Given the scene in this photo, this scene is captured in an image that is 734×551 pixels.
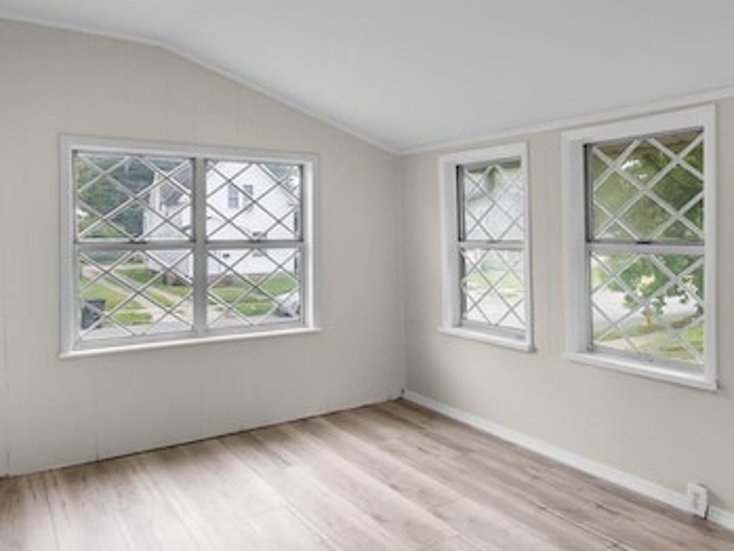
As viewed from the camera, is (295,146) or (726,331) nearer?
(726,331)

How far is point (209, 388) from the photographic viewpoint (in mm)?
4294

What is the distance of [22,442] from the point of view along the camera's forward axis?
12.5ft

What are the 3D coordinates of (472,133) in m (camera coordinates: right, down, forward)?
(0.70, -0.94, 3.99)

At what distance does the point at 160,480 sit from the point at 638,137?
3161 millimetres

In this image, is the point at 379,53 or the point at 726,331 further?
the point at 379,53

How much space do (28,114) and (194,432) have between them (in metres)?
2.15

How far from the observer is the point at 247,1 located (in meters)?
3.03

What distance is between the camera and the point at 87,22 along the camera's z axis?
367 cm

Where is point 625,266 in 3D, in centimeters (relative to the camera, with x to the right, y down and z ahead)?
(142, -6, 330)

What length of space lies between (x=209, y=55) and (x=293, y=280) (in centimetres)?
165

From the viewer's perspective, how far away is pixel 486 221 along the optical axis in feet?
13.9

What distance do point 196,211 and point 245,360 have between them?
1.05 m

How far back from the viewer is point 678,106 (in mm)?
2788

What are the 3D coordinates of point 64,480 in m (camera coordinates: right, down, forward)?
(-1.61, 1.08, 3.74)

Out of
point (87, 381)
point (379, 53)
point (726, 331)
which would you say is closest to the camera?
point (726, 331)

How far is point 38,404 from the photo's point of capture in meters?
3.84

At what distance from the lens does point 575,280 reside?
11.4ft

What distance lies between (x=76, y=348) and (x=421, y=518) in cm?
227

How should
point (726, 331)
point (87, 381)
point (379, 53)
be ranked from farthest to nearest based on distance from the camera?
1. point (87, 381)
2. point (379, 53)
3. point (726, 331)

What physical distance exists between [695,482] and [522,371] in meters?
1.19

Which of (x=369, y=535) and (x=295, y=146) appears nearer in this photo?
(x=369, y=535)

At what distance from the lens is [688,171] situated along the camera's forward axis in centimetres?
289
